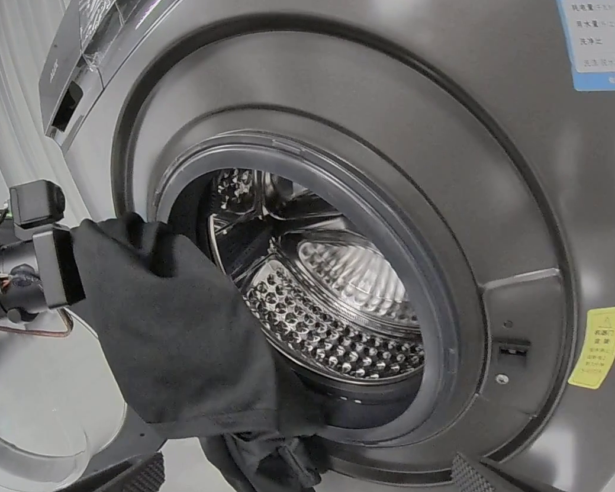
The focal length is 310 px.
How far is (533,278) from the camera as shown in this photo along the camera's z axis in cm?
13.3

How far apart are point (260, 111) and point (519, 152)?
0.464 feet

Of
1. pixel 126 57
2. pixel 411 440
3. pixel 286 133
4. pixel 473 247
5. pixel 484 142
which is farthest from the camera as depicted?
pixel 411 440

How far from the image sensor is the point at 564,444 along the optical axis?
0.472 feet

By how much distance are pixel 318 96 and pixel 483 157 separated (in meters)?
0.09

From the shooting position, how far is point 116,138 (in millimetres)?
267

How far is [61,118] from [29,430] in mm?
462

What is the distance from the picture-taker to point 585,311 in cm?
11.7

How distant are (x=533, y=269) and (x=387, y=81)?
113 millimetres

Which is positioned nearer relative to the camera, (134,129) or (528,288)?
(528,288)

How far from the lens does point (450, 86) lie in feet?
0.39

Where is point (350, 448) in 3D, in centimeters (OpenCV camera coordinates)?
(5.2, 23.4, 30.8)

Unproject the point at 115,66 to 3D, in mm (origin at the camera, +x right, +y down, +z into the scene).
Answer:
(-156, -157, 217)

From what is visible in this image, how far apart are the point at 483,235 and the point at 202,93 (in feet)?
0.64

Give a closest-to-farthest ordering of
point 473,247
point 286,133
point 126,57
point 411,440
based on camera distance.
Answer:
point 473,247 → point 286,133 → point 126,57 → point 411,440

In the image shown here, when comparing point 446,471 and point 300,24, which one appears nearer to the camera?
point 300,24

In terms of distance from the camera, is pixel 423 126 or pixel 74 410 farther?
pixel 74 410

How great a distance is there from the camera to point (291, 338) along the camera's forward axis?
459mm

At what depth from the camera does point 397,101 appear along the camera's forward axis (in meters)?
0.14

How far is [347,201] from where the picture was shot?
17.4 centimetres

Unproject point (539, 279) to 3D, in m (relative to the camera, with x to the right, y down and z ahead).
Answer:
(0.115, 0.013, 0.131)

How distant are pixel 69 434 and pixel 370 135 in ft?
1.85

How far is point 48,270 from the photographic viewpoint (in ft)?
0.52
